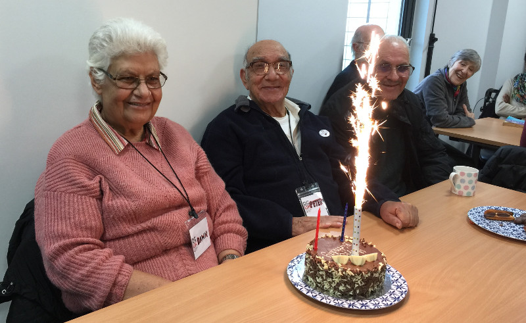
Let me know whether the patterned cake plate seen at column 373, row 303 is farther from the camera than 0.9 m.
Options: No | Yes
Yes
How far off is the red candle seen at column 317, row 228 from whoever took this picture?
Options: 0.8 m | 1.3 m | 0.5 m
1.3 m
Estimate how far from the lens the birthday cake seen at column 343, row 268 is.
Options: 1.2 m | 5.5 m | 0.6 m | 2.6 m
1.2 m
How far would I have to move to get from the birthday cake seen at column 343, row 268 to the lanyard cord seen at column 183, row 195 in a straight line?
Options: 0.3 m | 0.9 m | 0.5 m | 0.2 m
0.5 m
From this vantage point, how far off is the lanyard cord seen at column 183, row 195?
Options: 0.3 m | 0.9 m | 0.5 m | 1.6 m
1.6 m
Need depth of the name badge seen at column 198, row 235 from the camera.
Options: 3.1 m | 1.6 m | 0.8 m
1.6 m
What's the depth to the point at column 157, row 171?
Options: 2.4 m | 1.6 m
1.6 m
